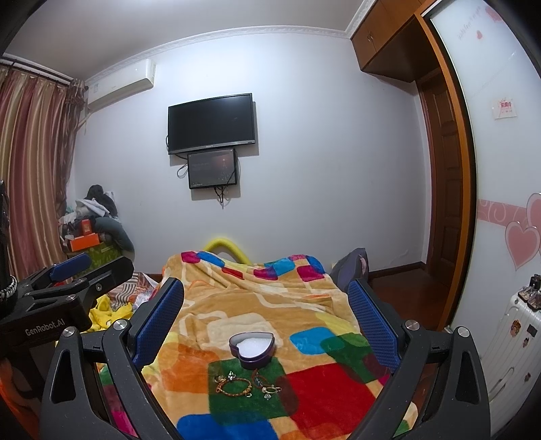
Question: Estimate depth: the spot at pixel (209, 353). Reply in plain English.
Answer: It's about 0.40 m away.

Question: Judging by depth only, is the spot at pixel (271, 71) nearer to the viewer than the spot at pixel (284, 304)? Write 1 for yes and 0 for no.
Answer: 0

Question: The spot at pixel (181, 179) — depth? Reply in plain English.
Answer: The camera is 1.64 m from the spot at pixel (181, 179).

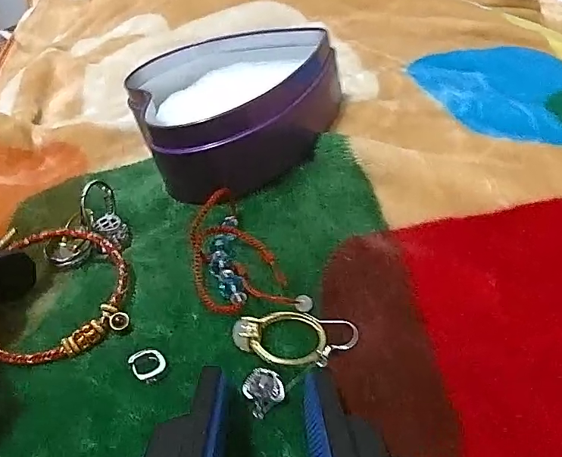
Question: Estimate depth: the spot at pixel (368, 432). Reply in plain English.
Answer: It's about 0.09 m away.

Question: Judging by depth only, is the spot at pixel (438, 344) nearer to the viewer than the spot at pixel (43, 314)? Write 1 for yes and 0 for no.
Answer: 1

Question: The spot at pixel (544, 456) — depth? Reply in plain English.
Answer: The camera is 0.09 m from the spot at pixel (544, 456).

